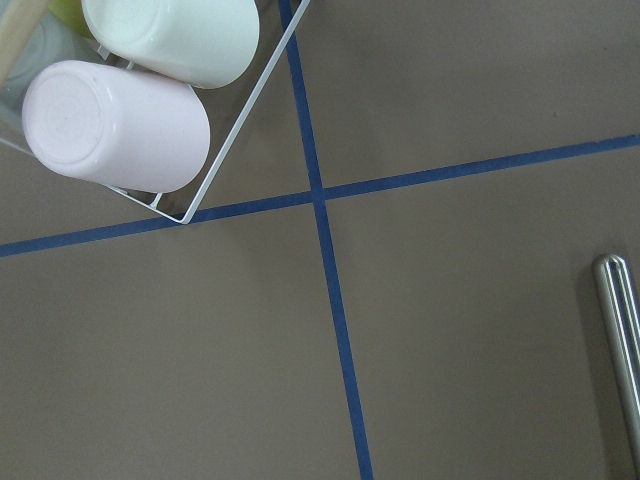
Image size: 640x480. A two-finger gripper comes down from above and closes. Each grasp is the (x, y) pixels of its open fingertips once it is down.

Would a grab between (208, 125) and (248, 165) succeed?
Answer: Yes

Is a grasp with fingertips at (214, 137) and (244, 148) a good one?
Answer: Yes

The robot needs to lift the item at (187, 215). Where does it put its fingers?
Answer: [[213, 142], [239, 155]]

